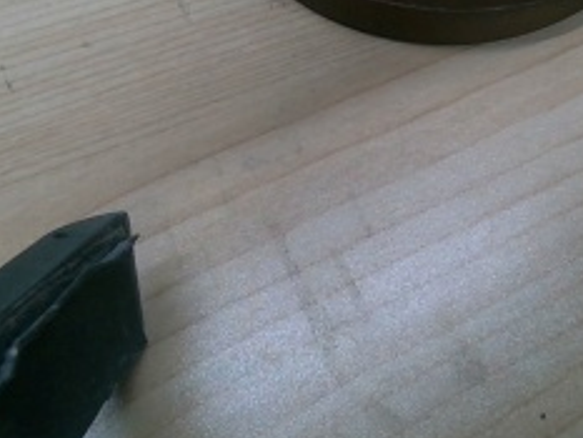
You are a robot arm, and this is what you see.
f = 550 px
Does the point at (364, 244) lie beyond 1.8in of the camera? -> Yes
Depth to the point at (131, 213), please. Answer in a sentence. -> I'd estimate 4.4in.
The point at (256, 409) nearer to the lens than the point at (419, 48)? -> Yes
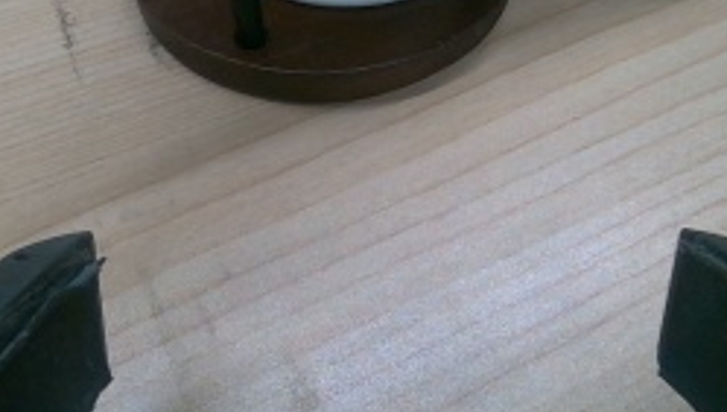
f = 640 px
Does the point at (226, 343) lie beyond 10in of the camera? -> No
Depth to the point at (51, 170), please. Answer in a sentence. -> I'd estimate 5.7in.
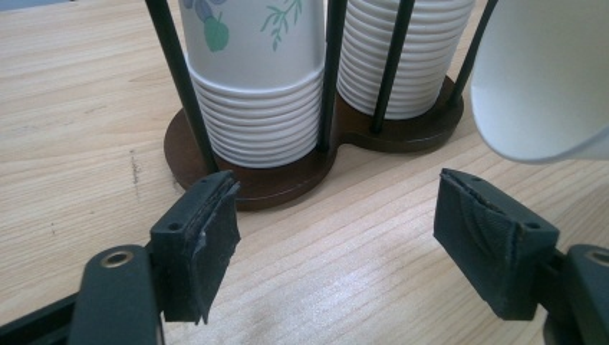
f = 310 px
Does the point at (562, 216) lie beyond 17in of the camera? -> No
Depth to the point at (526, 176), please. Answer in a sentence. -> I'd estimate 7.7in.
